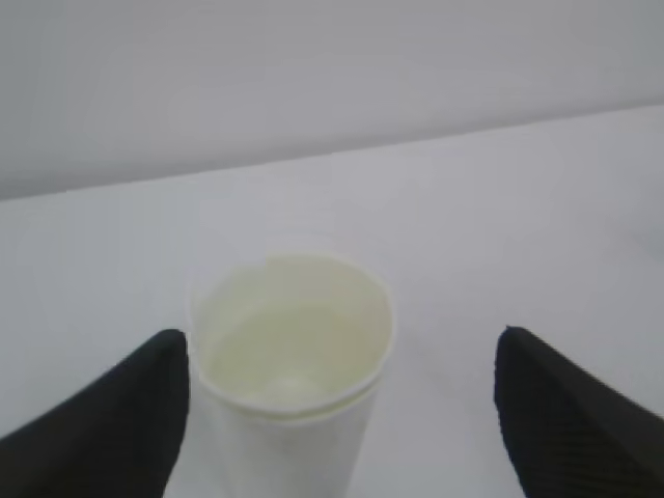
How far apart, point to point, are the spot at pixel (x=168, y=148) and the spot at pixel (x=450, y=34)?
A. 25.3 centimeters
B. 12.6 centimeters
A. 25.3 centimeters
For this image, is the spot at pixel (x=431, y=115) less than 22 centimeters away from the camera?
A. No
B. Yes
A. No
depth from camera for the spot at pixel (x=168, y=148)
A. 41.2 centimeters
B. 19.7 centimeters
A. 41.2 centimeters
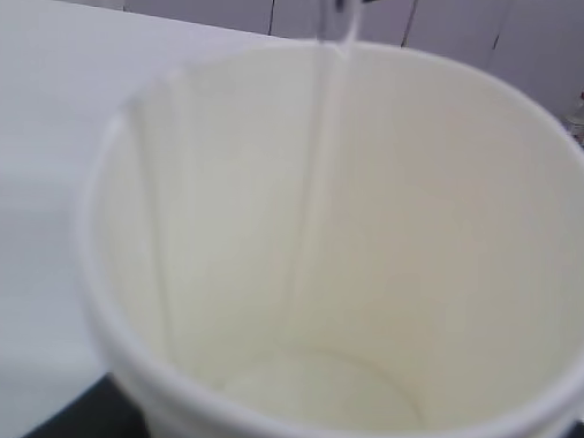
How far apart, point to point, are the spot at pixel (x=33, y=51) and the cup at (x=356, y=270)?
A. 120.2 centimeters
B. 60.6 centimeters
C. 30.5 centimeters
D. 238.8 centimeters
C. 30.5 centimeters
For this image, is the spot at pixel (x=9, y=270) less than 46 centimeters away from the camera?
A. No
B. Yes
B. Yes
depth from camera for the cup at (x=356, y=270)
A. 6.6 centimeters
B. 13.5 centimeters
B. 13.5 centimeters
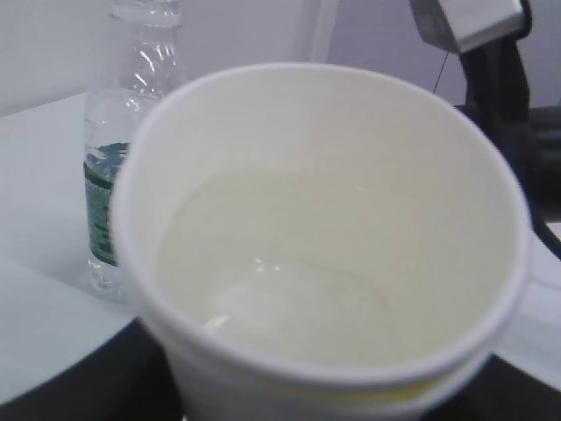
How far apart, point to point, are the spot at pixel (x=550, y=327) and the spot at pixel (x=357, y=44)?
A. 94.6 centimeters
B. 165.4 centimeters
A. 94.6 centimeters
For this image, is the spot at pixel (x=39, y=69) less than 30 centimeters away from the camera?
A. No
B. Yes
A. No
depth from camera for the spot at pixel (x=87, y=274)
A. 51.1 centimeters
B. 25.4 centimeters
B. 25.4 centimeters
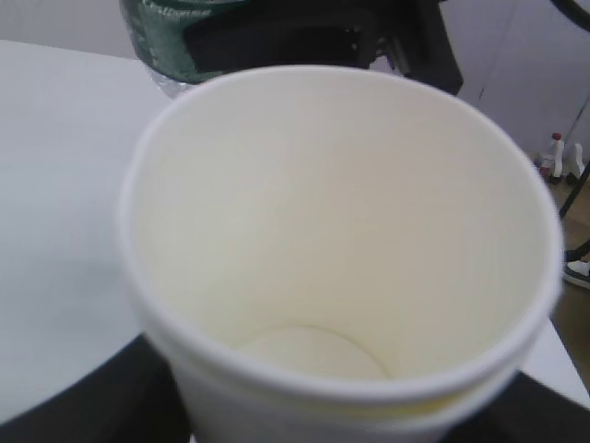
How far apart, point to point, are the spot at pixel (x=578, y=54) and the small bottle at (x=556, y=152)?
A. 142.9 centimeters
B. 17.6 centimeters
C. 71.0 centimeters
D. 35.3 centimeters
D. 35.3 centimeters
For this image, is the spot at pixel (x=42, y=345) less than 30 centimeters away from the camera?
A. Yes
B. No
A. Yes
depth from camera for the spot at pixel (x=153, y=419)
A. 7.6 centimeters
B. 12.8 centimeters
A. 7.6 centimeters
